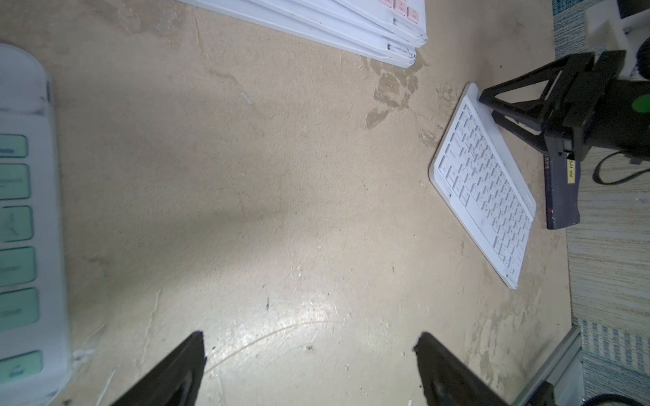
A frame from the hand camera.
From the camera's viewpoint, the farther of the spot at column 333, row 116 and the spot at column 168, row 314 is the spot at column 333, row 116.
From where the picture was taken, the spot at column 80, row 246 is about 10.7 centimeters away.
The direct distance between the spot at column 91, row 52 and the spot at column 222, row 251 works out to 11.2 centimeters.
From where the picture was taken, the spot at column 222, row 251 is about 13.8 centimeters away.
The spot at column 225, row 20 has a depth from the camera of 13.6 centimeters.
